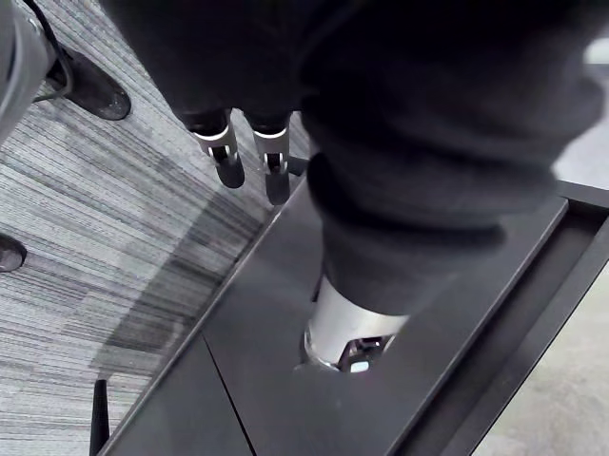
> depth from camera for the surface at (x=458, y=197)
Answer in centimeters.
~5.6 cm
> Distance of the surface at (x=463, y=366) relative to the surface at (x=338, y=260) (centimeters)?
~21.0 cm
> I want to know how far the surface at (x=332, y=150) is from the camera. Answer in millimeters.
~61 mm
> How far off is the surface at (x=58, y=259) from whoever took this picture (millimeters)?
~525 mm
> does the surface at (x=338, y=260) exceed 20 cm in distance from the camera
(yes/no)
no
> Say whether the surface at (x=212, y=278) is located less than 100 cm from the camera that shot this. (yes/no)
yes
